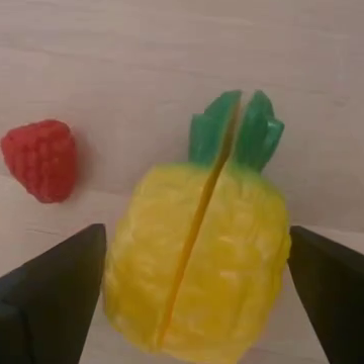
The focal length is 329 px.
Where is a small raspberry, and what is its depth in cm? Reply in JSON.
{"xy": [40, 159], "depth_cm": 10.5}
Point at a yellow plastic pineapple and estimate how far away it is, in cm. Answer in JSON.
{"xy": [197, 258], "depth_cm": 8.1}
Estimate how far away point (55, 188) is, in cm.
11.2
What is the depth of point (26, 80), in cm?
12.1
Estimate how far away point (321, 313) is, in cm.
9.0
